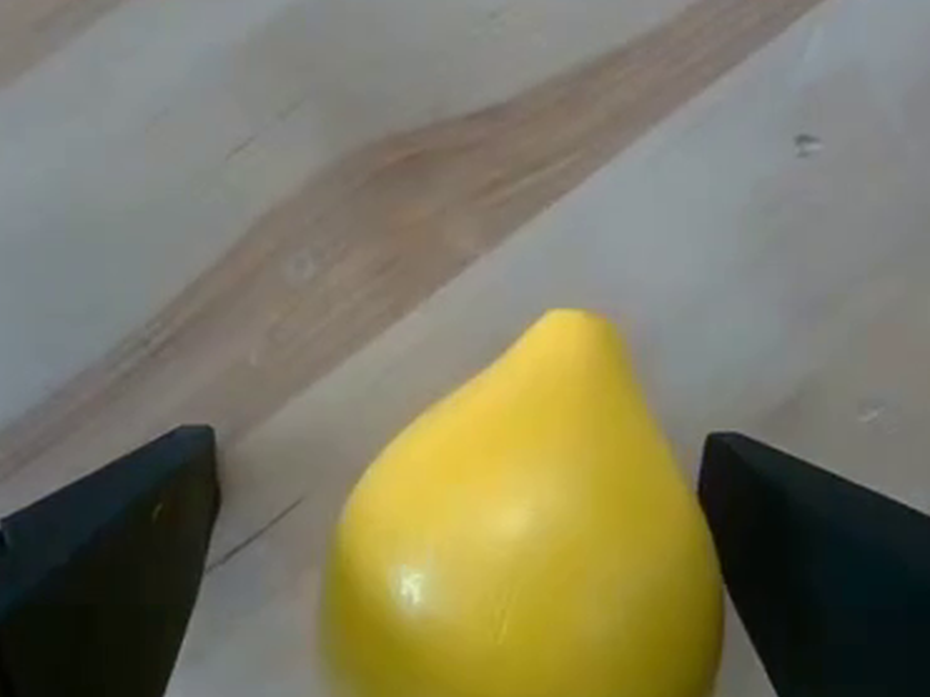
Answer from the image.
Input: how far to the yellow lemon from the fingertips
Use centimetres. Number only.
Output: 3.2
